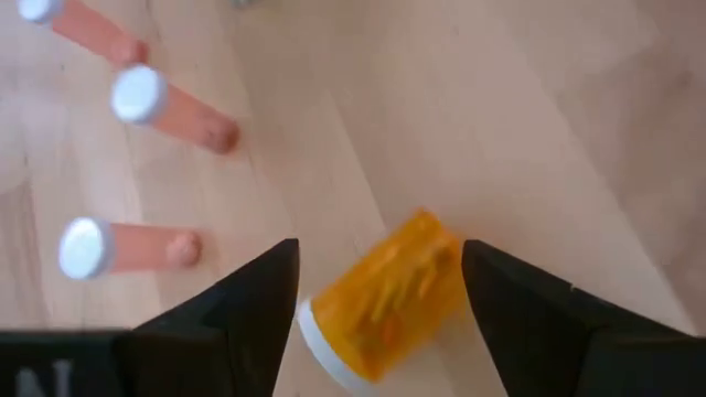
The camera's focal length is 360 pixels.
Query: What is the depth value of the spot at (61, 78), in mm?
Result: 272 mm
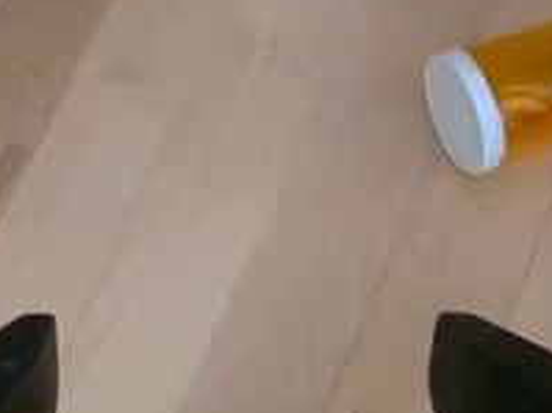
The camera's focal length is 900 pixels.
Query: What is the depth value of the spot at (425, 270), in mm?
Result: 338 mm
